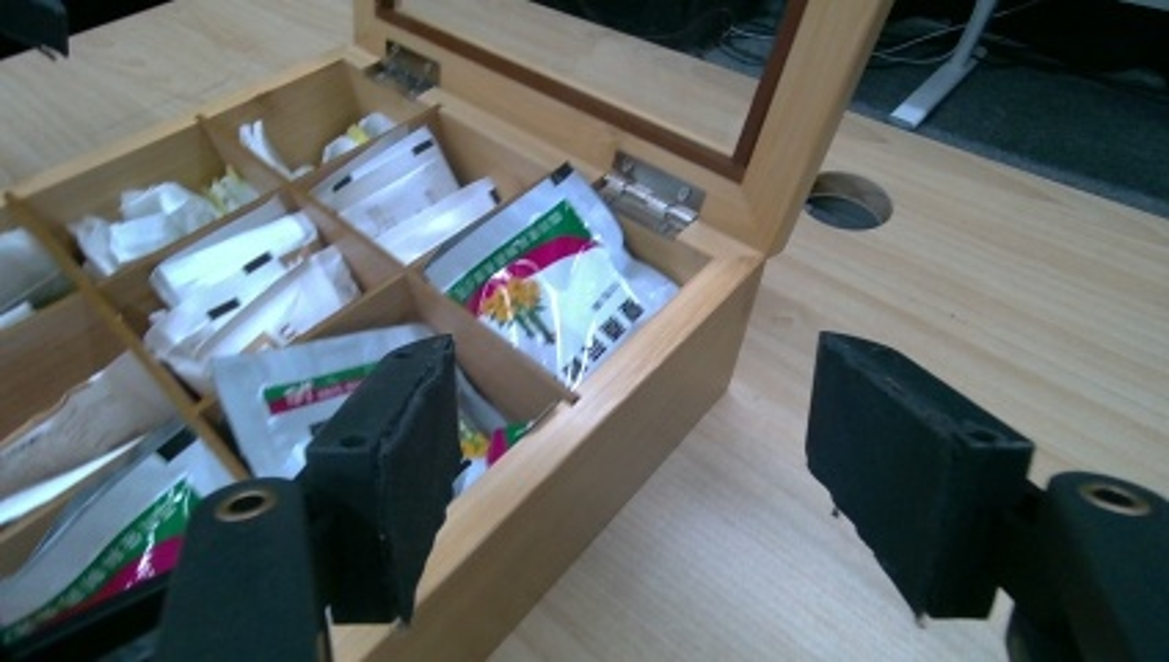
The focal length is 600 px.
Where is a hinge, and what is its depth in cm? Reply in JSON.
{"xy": [646, 194], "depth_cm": 21.0}
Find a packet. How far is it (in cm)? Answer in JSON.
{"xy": [541, 271], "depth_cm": 20.4}
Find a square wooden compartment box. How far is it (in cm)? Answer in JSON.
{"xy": [552, 92], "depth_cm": 22.7}
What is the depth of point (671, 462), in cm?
22.5
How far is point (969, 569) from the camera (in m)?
0.070
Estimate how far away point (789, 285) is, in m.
0.281
